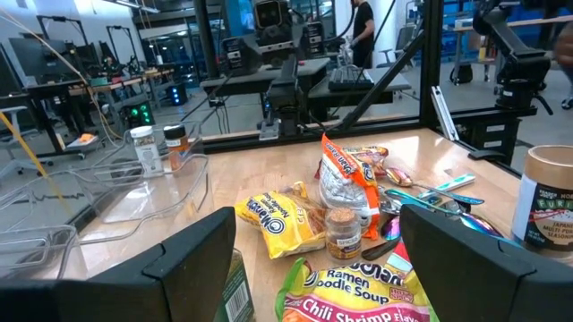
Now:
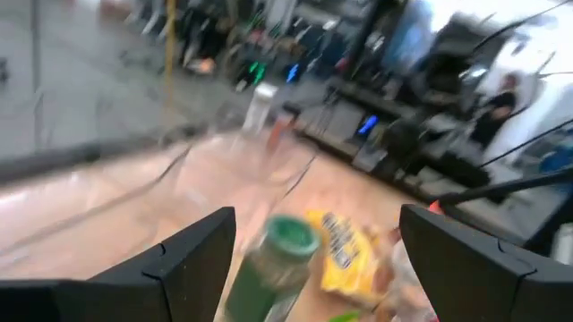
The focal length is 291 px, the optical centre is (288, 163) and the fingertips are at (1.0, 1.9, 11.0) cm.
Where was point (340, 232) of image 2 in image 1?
[264, 205]
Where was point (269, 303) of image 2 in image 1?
[227, 297]
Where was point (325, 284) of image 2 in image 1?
[273, 254]
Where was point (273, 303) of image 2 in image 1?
[229, 296]
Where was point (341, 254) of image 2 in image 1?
[273, 222]
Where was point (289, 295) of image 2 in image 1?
[237, 282]
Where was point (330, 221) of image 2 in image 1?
[253, 203]
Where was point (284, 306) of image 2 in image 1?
[239, 293]
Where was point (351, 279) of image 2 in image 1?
[291, 236]
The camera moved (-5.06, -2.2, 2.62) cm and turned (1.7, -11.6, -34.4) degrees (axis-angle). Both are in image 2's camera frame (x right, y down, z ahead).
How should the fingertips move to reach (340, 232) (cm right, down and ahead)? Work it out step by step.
In image 1: (264, 205)
Lens distortion: small
Without the rotation = (264, 205) rotated by (-1.7, 11.6, 34.4) degrees = (298, 209)
Shift in x = 298 - 340 = -42 px
Pixels from centre = 298 - 288 = 10 px
Depth = (focal length * move right - pixels from centre * move ahead) / shift = (291 * (-5.06) - 10 * 2.62) / (-42) = (-1472.46 - 26.2) / (-42) = -1498.66 / (-42) = 35.7 cm
Right of the camera = (x - centre x) * depth / focal length = (340 - 288) * 35.7 / 291 = 6.4 cm
Down from the camera = (y - centre y) * depth / focal length = (232 - 163) * 35.7 / 291 = 8.5 cm
Offset = (right, down, depth) - fingertips = (6.4, 8.5, 35.7) - (1.0, 1.9, 11.0) = (5.4, 6.6, 24.7) cm
Would closing now pinch that exact spot? no
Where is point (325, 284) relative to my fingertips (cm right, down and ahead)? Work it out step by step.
In image 1: (273, 254)
Lens distortion: small
Without the rotation = (273, 254) rotated by (-1.7, 11.6, 34.4) degrees = (277, 255)
Shift in x = 277 - 325 = -48 px
Pixels from centre = 277 - 288 = -11 px
Depth = (focal length * move right - pixels from centre * move ahead) / shift = (291 * (-5.06) - (-11) * 2.62) / (-48) = (-1472.46 - (-28.82)) / (-48) = -1443.64 / (-48) = 30.1 cm
Right of the camera = (x - centre x) * depth / focal length = (325 - 288) * 30.1 / 291 = 3.8 cm
Down from the camera = (y - centre y) * depth / focal length = (284 - 163) * 30.1 / 291 = 12.5 cm
Offset = (right, down, depth) - fingertips = (3.8, 12.5, 30.1) - (1.0, 1.9, 11.0) = (2.8, 10.6, 19.1) cm
Would closing now pinch that exact spot? no
